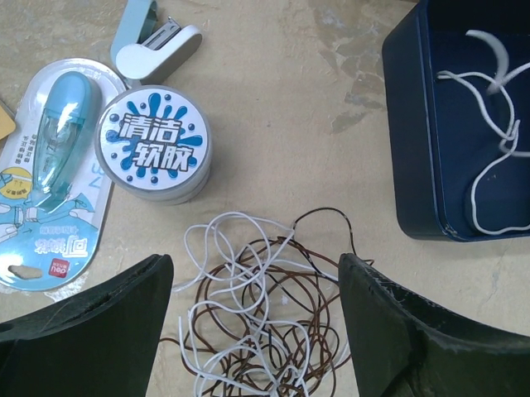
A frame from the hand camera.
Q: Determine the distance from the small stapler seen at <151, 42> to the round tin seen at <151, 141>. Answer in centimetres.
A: 9.7cm or so.
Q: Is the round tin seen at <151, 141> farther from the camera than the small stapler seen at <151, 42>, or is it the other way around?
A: Farther: the small stapler
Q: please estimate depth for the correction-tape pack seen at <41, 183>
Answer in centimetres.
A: Estimated at 23.4cm.
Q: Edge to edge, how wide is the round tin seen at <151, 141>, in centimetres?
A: Close to 6.2cm.
